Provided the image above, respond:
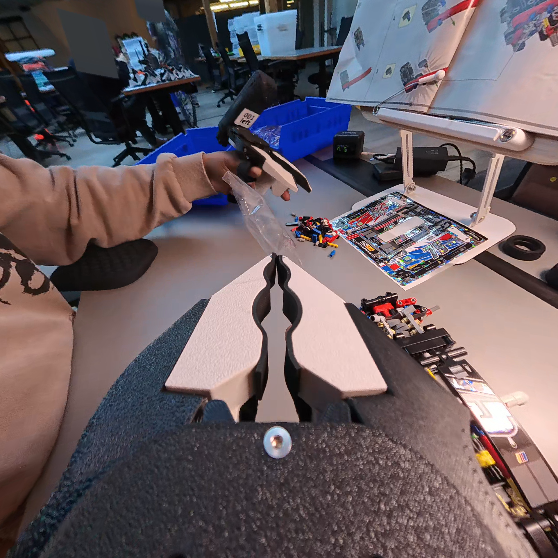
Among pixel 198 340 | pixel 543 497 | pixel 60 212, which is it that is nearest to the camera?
pixel 198 340

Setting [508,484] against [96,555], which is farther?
[508,484]

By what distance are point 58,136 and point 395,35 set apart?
19.550ft

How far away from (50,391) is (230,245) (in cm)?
31.0

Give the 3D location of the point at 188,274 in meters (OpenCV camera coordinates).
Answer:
(-0.156, -0.008, 0.404)

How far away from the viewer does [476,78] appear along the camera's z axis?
25.5cm

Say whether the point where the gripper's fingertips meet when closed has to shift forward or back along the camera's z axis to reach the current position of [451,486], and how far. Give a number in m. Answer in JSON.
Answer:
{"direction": "back", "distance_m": 0.109}

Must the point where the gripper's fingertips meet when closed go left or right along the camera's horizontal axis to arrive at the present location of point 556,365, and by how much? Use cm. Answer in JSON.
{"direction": "right", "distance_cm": 27.7}

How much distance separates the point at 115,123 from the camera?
8.136ft

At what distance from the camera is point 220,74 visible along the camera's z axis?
4.715 metres

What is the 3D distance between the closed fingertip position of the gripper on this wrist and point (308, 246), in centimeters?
27.3

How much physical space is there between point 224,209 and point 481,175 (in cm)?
159.3

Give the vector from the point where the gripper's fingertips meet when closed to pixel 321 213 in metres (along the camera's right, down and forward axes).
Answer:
(0.088, -0.122, 0.333)

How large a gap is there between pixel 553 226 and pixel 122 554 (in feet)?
1.904

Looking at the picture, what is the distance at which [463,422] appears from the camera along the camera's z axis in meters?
0.155

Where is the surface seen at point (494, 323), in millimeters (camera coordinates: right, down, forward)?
(251, 52, 272)

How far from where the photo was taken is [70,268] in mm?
427

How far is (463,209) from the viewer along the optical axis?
42.2 cm

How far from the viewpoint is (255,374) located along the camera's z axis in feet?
0.228

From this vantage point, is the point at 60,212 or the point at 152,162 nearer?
the point at 60,212

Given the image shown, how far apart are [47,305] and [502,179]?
2528mm

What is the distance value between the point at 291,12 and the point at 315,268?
15.843ft

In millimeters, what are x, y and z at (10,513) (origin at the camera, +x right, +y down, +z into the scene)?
(-233, 203, 203)

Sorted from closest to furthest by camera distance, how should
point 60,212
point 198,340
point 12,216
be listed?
point 198,340, point 12,216, point 60,212

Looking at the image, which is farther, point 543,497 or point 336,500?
point 543,497

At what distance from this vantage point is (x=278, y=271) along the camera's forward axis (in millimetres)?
127

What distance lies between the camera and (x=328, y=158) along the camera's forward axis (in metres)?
0.677
